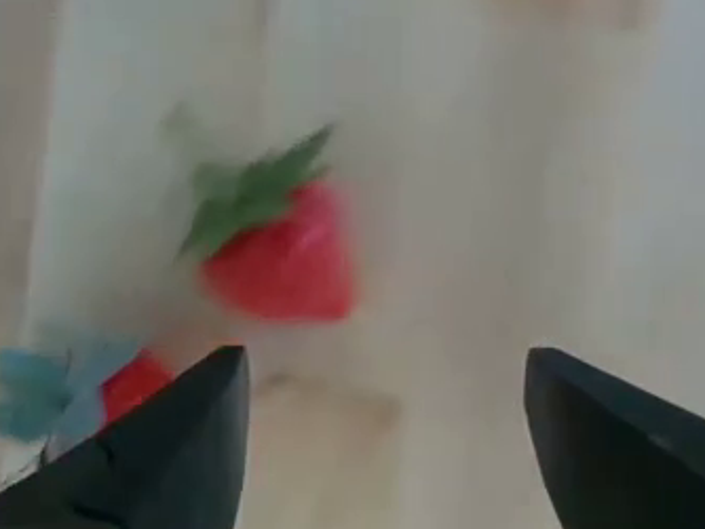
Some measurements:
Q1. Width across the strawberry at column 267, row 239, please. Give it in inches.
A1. 1.5 in

